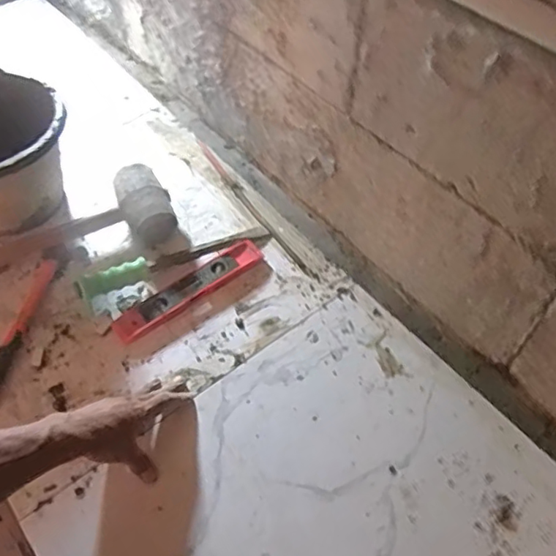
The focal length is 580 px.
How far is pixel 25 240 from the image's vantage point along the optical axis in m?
0.84

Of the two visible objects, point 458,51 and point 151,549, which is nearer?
point 458,51

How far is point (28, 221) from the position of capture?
85.5 centimetres

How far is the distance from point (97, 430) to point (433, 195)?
43.2 cm

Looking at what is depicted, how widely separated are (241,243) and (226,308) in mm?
107

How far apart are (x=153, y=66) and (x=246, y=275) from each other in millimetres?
491

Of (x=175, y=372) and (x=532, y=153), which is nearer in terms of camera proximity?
(x=532, y=153)

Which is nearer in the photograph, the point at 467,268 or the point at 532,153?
the point at 532,153

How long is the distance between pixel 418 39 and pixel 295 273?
367 mm

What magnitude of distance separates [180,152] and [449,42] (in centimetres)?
55.5

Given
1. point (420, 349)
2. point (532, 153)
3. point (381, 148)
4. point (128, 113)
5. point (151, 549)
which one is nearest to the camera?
point (532, 153)

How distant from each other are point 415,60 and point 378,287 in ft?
1.10

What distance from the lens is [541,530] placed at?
61.5 centimetres

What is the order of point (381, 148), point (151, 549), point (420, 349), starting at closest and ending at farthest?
point (151, 549)
point (381, 148)
point (420, 349)

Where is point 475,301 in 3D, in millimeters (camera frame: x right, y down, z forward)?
(230, 27, 677)

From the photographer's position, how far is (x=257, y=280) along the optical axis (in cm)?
80.8

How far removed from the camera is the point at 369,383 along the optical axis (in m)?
0.72

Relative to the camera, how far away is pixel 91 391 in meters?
0.71

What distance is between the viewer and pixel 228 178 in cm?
92.6

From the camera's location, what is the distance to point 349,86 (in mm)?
661

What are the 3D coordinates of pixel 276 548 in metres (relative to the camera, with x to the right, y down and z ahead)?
(-0.001, 0.284, 0.608)

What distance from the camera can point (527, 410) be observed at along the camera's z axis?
0.68 metres

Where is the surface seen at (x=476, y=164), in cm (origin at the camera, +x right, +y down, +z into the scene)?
(19.4, -11.1, 56.6)
